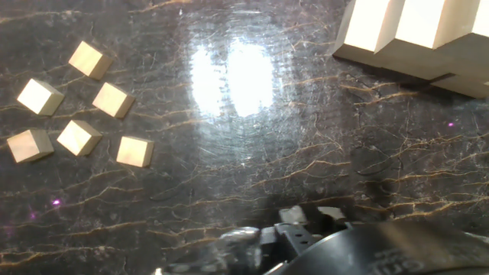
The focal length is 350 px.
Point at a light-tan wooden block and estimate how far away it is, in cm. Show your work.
Pixel: (29, 144)
Edges: (24, 131), (36, 159)
Apparent size = sqrt((36 - 24)**2 + (159 - 131)**2) = 30 px
Physical size ~ 3.6 cm
Depth = focal length * physical size / apparent size = 350 * 3.6 / 30 = 42.0 cm
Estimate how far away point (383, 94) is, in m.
0.422
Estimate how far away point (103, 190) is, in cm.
43.2
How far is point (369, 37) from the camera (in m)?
0.365
